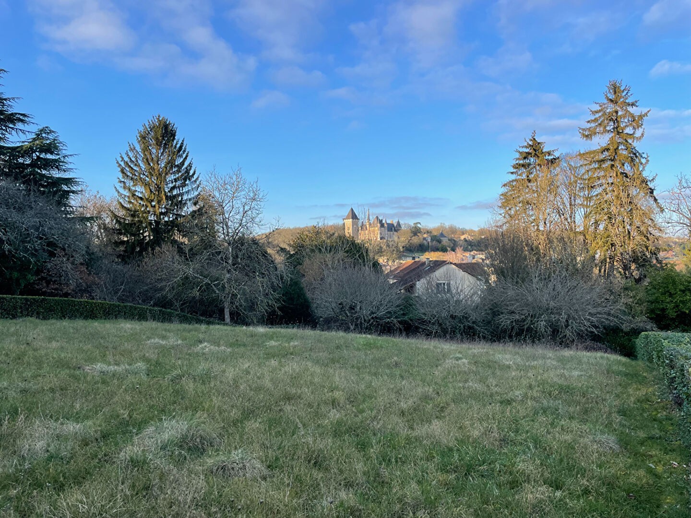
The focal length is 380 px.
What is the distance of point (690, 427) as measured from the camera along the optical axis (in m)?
4.23

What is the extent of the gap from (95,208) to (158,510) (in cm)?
3648

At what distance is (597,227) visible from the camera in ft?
78.1

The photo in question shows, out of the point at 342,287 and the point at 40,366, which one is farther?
the point at 342,287

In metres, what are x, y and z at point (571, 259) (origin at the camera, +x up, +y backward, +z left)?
(-0.04, -20.36, -12.25)

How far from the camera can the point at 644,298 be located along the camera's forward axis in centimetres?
1867

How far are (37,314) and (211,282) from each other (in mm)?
8543

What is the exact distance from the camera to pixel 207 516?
2.52 m

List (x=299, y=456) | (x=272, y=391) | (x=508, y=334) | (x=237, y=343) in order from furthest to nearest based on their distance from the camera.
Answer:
(x=508, y=334), (x=237, y=343), (x=272, y=391), (x=299, y=456)

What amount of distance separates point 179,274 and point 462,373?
689 inches

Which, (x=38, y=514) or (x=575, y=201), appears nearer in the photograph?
(x=38, y=514)

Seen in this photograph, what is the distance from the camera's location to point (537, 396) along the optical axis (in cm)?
571

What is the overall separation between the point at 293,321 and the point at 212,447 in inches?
851

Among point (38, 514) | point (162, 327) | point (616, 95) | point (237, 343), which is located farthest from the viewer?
point (616, 95)

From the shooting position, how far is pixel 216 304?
22.9 meters

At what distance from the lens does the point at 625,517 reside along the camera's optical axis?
2.85 meters

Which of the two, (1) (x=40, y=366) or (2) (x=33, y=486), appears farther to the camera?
(1) (x=40, y=366)

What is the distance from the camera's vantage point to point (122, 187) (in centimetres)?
2680

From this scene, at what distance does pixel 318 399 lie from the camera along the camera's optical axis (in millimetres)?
5035

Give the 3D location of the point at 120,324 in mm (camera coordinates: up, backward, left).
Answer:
(-2040, -11625, 6950)

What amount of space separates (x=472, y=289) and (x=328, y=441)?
17661mm

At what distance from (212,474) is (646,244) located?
2638 cm

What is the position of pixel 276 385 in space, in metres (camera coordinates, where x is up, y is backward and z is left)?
(-1.89, -5.62, 1.04)
